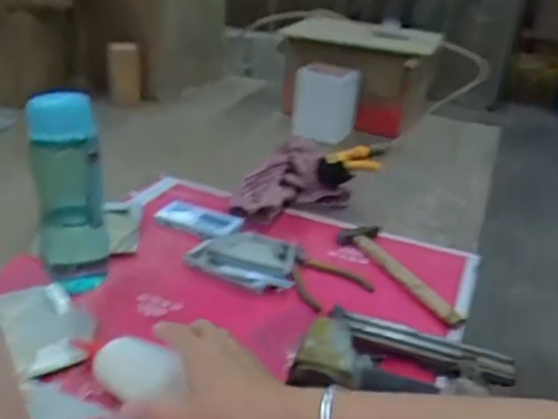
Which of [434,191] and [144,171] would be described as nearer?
[434,191]

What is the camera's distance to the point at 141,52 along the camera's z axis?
132.6 cm

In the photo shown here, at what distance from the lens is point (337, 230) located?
0.94m

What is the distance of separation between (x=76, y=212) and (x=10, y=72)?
699 mm

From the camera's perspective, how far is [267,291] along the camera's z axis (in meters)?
0.75

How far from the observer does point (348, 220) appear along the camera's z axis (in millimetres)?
993

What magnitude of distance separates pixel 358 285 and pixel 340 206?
0.809ft

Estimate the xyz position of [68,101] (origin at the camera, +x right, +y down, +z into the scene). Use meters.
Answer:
(-0.231, -0.119, 0.660)

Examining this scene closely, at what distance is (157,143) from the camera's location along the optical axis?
5.165 feet

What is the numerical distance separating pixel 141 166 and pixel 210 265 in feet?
3.09

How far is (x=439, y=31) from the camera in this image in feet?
5.07

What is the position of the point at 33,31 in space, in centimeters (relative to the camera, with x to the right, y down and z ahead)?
(-48.1, -35.0, 118.6)

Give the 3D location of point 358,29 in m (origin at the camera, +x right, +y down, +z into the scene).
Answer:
(0.182, -0.411, 1.331)

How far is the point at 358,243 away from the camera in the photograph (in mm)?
869

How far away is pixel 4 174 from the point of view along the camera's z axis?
3.216ft

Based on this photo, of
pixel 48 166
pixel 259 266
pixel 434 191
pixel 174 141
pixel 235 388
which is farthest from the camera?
pixel 174 141

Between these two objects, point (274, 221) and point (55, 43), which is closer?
point (274, 221)

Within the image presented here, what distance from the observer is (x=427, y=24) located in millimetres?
1433

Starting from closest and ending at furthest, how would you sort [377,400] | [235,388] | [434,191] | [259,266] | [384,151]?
[377,400] → [235,388] → [259,266] → [434,191] → [384,151]

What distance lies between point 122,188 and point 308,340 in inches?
51.19

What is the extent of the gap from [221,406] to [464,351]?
30.1 centimetres

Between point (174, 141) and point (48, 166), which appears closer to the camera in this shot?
point (48, 166)

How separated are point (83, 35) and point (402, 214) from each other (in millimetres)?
789
